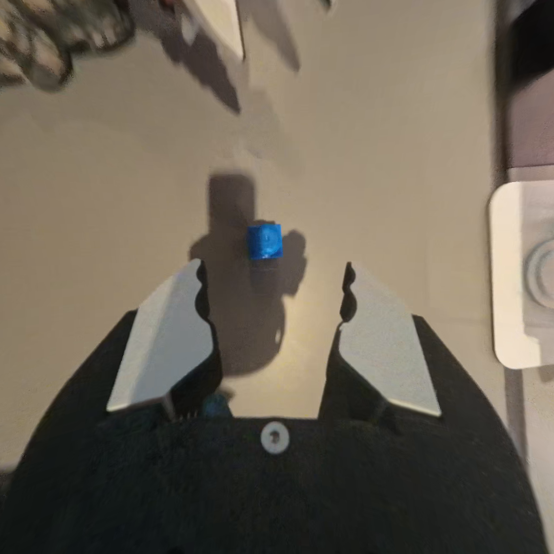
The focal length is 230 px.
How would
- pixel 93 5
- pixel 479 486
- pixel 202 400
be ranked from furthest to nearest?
pixel 93 5, pixel 202 400, pixel 479 486

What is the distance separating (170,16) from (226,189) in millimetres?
176

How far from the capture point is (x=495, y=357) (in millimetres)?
288

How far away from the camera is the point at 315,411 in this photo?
269 millimetres

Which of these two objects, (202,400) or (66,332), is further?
(66,332)

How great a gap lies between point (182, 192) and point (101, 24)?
0.149 metres

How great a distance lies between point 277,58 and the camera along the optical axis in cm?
24.4

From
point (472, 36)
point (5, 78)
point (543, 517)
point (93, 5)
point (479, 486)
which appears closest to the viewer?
point (479, 486)

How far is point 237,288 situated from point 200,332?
17.7cm

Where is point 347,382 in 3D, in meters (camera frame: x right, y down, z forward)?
(0.021, 0.031, 0.069)

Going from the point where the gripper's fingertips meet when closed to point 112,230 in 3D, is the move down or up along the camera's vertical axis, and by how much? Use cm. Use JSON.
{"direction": "up", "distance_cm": 3.9}

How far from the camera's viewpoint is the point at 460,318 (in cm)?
28.2

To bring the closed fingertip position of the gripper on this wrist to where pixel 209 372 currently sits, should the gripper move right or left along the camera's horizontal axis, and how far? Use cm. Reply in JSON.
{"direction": "left", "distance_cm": 2.0}

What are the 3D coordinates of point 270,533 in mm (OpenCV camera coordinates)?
(-1, 42, 38)

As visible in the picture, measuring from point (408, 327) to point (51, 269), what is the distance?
316 millimetres

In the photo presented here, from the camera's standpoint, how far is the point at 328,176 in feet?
0.846

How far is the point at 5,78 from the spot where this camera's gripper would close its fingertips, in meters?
0.323

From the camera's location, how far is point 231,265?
0.253 m

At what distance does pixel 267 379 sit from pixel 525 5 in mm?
517

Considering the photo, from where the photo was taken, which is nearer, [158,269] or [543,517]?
[158,269]

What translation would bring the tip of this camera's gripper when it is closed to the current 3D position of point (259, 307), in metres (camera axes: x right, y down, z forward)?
(-0.019, 0.043, 0.115)

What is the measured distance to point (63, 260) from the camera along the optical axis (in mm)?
236

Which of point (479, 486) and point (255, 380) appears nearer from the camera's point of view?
point (479, 486)

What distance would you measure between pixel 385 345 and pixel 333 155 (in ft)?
0.793

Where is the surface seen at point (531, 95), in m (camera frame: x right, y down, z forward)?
(0.299, -0.214, 0.273)

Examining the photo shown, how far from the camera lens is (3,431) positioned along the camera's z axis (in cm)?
23.6

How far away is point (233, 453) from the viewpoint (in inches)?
1.84
